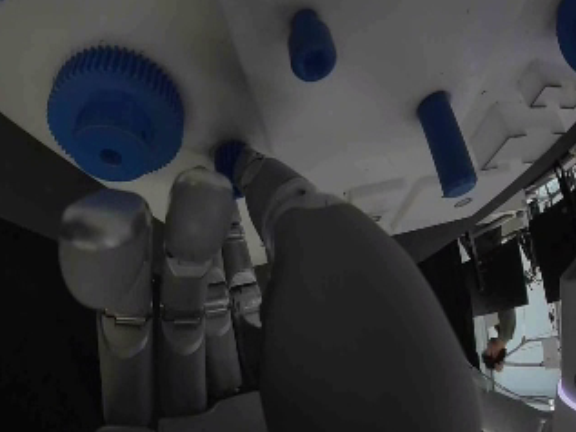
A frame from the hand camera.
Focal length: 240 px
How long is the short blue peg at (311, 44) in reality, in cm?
1.8 centimetres
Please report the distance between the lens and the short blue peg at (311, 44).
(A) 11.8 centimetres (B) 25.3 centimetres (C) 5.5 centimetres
(C)
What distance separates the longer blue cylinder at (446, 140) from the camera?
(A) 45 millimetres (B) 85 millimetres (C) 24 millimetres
(B)
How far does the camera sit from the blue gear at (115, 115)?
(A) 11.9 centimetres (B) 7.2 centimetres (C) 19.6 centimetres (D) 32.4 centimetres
(B)
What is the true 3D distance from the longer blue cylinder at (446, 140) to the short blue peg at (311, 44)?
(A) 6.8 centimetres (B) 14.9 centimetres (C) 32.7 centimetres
(A)
